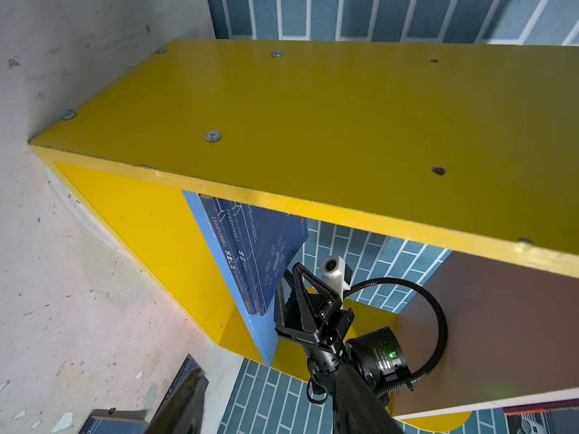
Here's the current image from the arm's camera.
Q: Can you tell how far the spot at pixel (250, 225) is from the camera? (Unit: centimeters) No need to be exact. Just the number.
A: 19
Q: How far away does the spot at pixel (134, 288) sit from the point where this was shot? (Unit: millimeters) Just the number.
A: 289
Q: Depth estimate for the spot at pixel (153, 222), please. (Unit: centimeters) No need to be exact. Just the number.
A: 29
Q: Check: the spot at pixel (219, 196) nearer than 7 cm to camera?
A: no
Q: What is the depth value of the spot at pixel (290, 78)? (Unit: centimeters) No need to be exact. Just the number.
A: 20
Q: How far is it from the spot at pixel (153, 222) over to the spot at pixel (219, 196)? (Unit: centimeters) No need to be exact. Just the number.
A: 19
